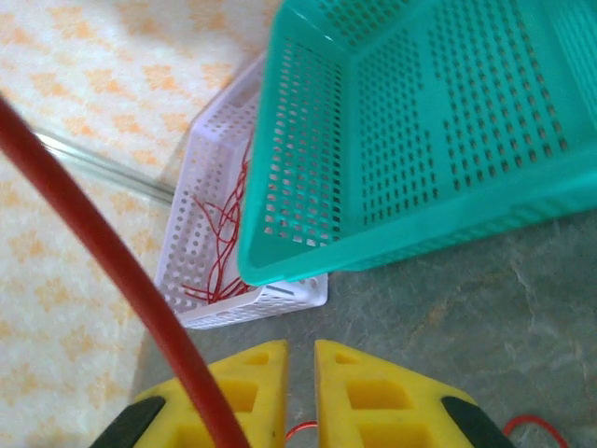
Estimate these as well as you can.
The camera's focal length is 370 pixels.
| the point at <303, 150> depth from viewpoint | 0.36 m |
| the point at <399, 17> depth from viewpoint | 0.40 m |
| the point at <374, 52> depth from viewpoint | 0.43 m |
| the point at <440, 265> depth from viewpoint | 0.27 m |
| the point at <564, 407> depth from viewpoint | 0.19 m |
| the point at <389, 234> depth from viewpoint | 0.18 m |
